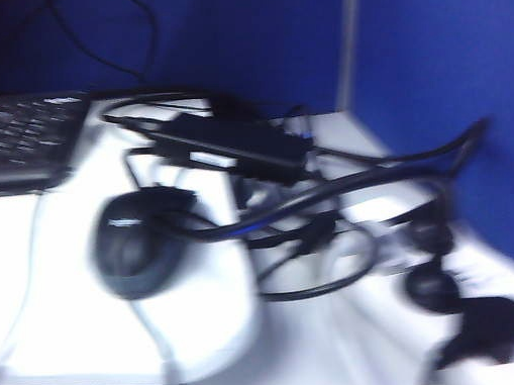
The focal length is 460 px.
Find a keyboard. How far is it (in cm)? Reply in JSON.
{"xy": [2, 142], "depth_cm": 41.5}
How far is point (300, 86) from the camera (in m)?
0.611
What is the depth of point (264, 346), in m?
0.276
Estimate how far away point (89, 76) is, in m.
0.591
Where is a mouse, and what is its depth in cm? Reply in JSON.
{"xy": [136, 257], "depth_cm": 25.2}
